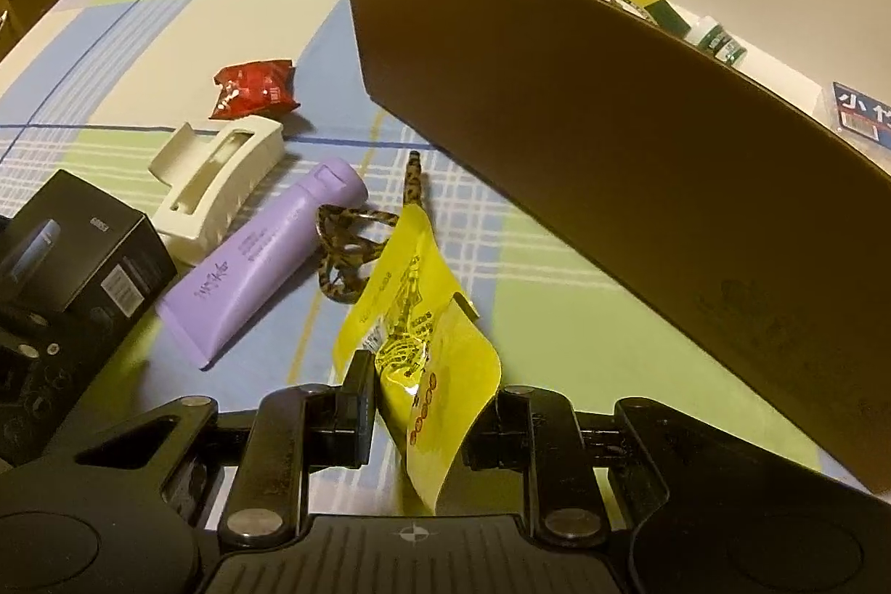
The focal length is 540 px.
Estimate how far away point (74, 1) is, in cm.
46.3
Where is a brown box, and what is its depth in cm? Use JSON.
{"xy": [714, 197], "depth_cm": 15.4}
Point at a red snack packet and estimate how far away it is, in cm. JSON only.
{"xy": [255, 86], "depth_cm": 28.8}
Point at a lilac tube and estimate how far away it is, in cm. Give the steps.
Position in the image: (223, 292)
Endpoints: (177, 339), (346, 162)
Size in pixels = √((346 - 177)² + (339 - 162)²) = 245 px
Physical size ≈ 11.1 cm
Depth = focal length × physical size / size in pixels = 540 × 11.1 / 245 = 24.5 cm
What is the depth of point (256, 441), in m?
0.076
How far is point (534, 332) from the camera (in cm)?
21.7
